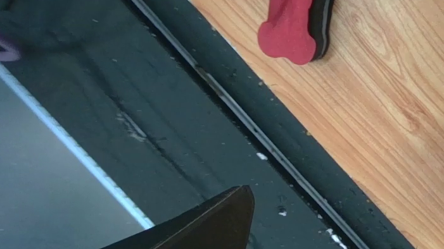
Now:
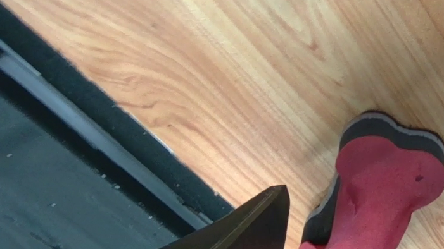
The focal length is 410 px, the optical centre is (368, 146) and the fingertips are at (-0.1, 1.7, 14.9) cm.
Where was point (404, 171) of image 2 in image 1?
out of view
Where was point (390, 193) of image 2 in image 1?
out of view
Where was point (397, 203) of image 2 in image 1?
out of view
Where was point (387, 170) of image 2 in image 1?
out of view
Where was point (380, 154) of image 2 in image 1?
out of view
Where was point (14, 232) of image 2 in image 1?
[89, 89]
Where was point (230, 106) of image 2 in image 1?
out of view
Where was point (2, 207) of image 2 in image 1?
[82, 66]
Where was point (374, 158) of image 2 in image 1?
out of view
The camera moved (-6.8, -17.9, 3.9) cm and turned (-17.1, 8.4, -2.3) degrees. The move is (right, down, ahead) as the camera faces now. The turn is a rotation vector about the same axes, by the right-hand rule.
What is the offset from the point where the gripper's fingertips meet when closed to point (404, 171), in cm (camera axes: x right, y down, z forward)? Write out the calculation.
Match in image 1: out of view, so can't triangulate
Estimated depth: about 13.7 cm
Right of the camera = (x - centre x) * depth / focal length = (404 - 368) * 13.7 / 410 = 1.2 cm
Down from the camera = (y - centre y) * depth / focal length = (171 - 146) * 13.7 / 410 = 0.8 cm
Offset = (right, down, depth) - fingertips = (1.2, 0.8, 13.7) - (-0.1, 1.7, 14.9) = (1.3, -0.9, -1.2) cm
Between the fingers? maybe
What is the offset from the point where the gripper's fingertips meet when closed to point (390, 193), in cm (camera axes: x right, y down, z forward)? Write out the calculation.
Match in image 1: out of view, so can't triangulate
Estimated depth: about 14.2 cm
Right of the camera = (x - centre x) * depth / focal length = (390 - 368) * 14.2 / 410 = 0.8 cm
Down from the camera = (y - centre y) * depth / focal length = (193 - 146) * 14.2 / 410 = 1.6 cm
Offset = (right, down, depth) - fingertips = (0.8, 1.6, 14.2) - (-0.1, 1.7, 14.9) = (0.9, -0.1, -0.7) cm
Between the fingers? yes
